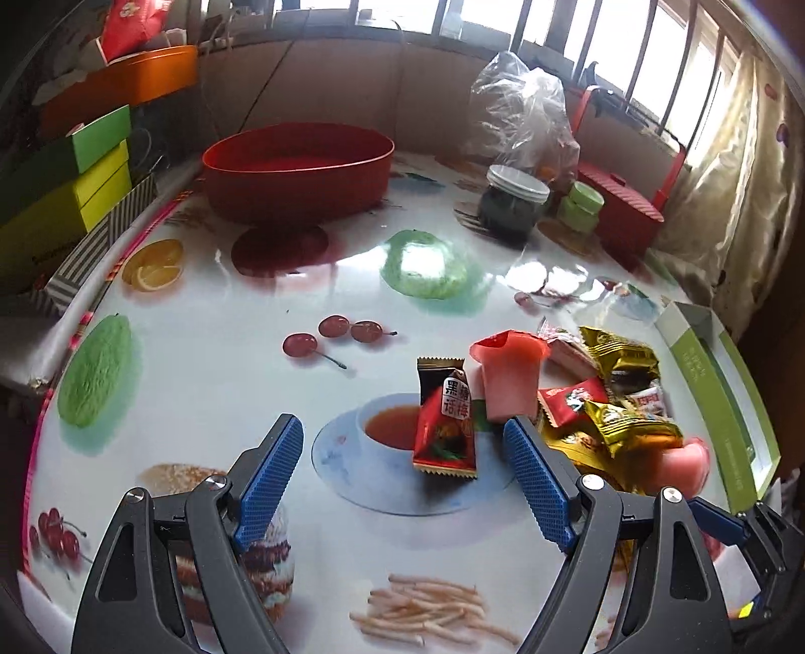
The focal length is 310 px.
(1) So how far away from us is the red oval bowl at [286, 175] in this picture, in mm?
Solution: roughly 213 mm
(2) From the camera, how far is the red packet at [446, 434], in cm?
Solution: roughly 14.2 cm
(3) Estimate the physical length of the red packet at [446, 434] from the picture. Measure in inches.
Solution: roughly 2.3 in
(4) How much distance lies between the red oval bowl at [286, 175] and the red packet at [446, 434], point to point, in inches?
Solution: roughly 8.7 in
